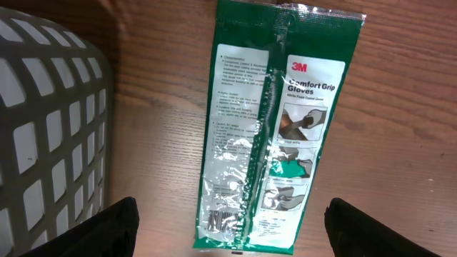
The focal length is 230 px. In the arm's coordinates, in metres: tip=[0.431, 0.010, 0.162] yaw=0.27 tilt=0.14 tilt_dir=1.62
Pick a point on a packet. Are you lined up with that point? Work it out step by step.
Packet: pixel (284, 43)
Where the gripper would land: (224, 113)
Gap right in the picture: about 0.059 m
Gap up in the picture: about 0.070 m
Picture right, in the arm's axes = (cos(yaw), sin(yaw)) = (cos(0.27), sin(0.27)) = (0.964, 0.267)
Picture up, in the arm's axes = (-sin(yaw), cos(yaw)) = (-0.267, 0.964)
Move = gap right * picture right + gap up * picture up = 0.059 * (0.964, 0.267) + 0.070 * (-0.267, 0.964) = (0.038, 0.083) m
New position = tip + move = (0.431, 0.010) + (0.038, 0.083) = (0.469, 0.093) m
Distance to move = sqrt(0.038^2 + 0.083^2) = 0.091 m
Lined up (within 0.02 m)? 0.091 >= 0.02, so no
